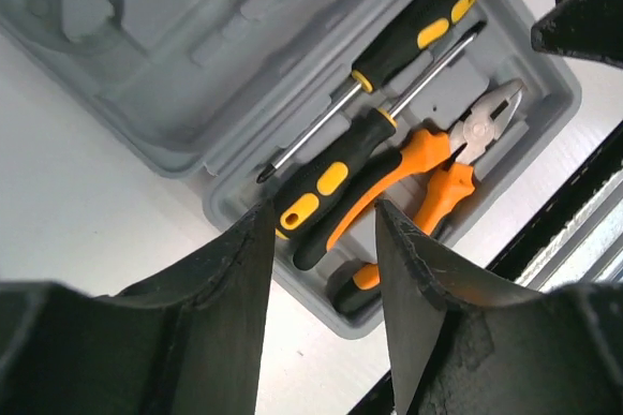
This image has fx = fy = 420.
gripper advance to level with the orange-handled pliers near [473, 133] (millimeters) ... 77
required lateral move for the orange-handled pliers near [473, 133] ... right
